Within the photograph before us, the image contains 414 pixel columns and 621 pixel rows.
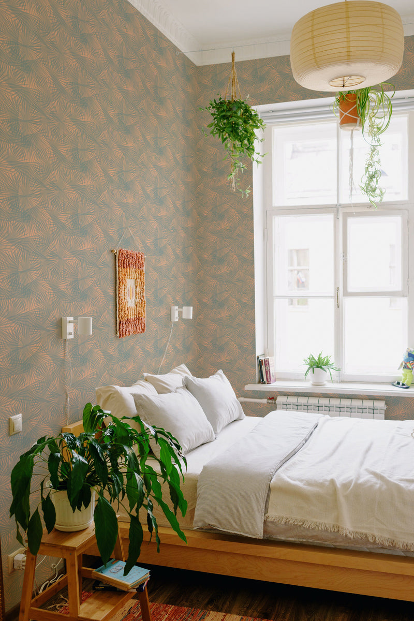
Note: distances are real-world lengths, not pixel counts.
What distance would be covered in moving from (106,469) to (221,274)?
9.49 feet

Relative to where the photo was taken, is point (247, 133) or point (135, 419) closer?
point (135, 419)

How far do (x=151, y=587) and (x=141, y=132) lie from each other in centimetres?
266

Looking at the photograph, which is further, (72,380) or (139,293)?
(139,293)

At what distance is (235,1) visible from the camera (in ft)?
12.2

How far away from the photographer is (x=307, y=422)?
3270 mm

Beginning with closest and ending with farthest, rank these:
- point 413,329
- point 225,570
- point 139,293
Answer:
point 225,570 → point 139,293 → point 413,329

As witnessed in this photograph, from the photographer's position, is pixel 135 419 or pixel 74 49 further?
pixel 74 49

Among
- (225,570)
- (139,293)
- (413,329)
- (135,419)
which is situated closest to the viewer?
(135,419)

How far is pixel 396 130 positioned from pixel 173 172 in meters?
1.85

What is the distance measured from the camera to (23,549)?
7.80ft

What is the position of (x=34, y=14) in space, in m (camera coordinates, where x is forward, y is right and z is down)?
(2.47, -0.79, -1.35)

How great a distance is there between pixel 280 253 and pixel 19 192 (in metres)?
2.76

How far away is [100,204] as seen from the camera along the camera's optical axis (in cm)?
304

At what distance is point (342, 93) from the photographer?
333 centimetres

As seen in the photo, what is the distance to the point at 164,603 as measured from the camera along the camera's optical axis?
8.12 feet

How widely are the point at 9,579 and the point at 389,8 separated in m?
2.78

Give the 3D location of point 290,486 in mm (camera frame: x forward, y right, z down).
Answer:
(2352, 364, 764)

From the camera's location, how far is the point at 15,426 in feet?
7.63

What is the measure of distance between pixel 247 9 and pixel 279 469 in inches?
124

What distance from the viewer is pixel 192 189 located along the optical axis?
176 inches

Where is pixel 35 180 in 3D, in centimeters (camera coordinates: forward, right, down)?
(248, -79, -60)

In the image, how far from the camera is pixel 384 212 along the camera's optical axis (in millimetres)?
4383
